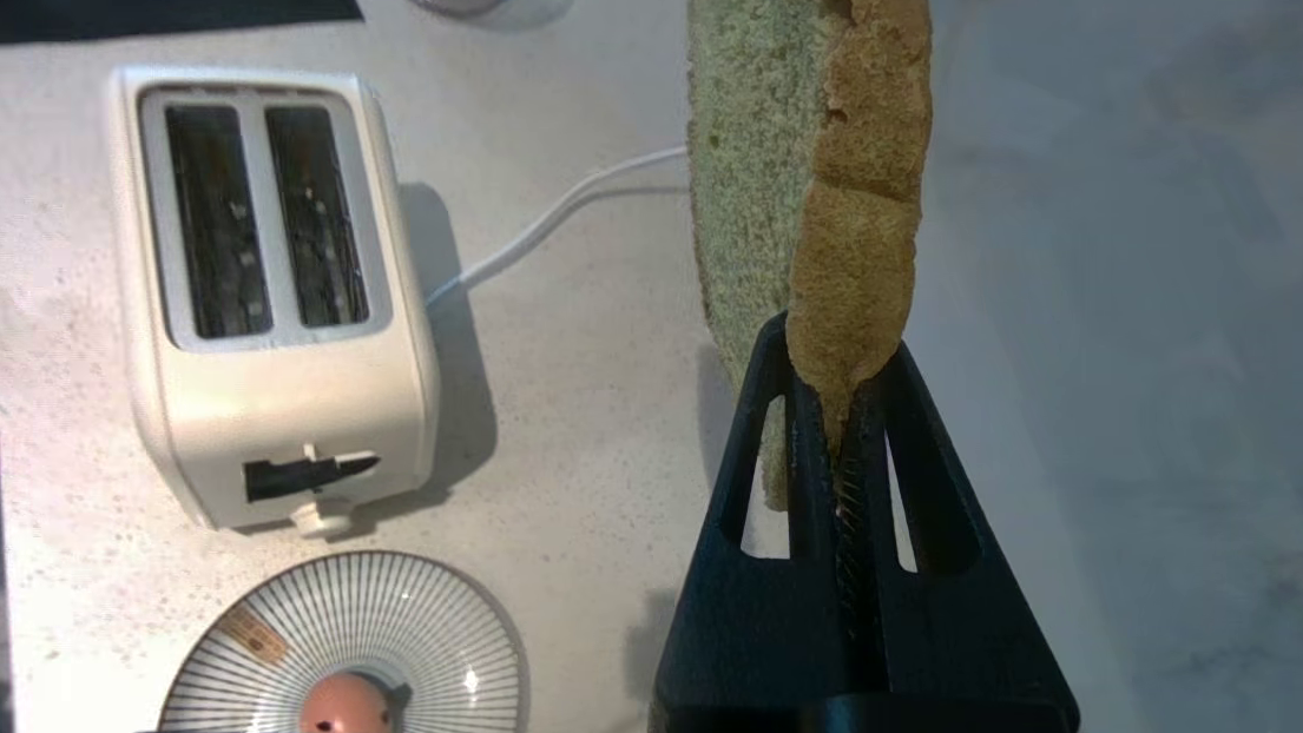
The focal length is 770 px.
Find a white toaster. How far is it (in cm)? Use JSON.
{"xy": [281, 355], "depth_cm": 35.9}
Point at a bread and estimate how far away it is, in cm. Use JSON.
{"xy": [841, 169], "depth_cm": 8.2}
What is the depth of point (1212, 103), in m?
0.436
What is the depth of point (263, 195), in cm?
38.6
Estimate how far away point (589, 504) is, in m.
0.567
